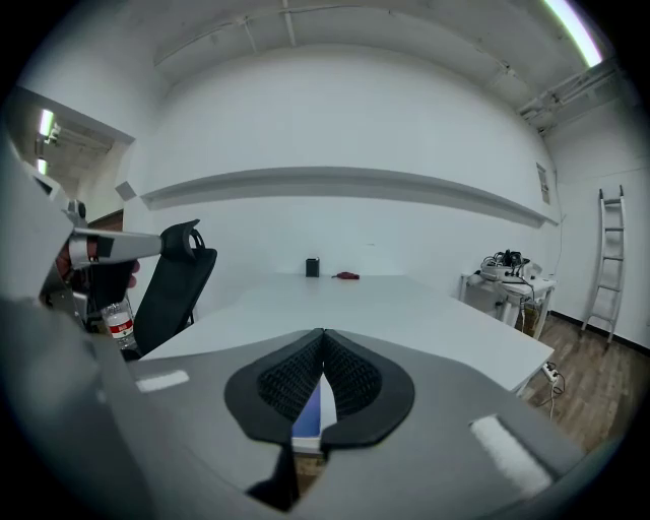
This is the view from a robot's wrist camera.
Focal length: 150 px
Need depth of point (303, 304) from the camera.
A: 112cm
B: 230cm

A: 112cm

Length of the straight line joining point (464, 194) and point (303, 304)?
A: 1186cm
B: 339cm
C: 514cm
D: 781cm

B: 339cm

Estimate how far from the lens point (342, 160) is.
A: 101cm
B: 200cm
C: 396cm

B: 200cm

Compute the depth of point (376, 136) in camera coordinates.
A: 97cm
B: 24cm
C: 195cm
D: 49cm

C: 195cm

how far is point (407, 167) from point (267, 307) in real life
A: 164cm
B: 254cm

B: 254cm

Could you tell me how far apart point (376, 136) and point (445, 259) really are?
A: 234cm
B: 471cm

A: 234cm

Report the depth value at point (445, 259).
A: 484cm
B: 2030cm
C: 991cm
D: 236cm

D: 236cm

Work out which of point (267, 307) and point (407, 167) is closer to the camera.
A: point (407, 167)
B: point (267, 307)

B: point (267, 307)

